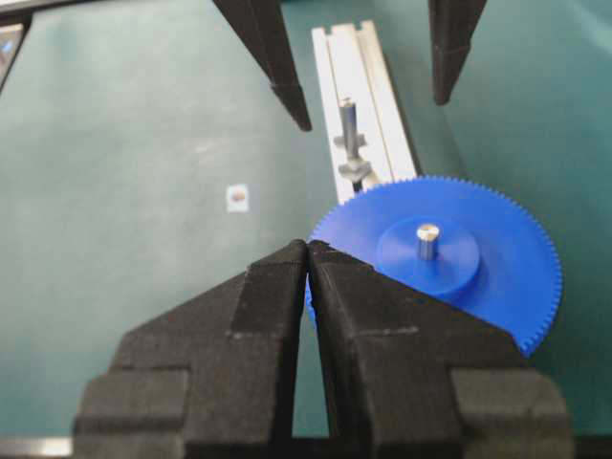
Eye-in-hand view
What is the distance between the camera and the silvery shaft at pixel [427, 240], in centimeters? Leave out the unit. 32.9
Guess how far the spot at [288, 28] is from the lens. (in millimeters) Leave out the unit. 662
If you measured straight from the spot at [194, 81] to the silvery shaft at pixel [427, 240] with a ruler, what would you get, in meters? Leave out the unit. 0.374
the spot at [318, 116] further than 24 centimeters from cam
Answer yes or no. yes
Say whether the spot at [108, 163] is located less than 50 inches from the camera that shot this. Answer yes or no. yes
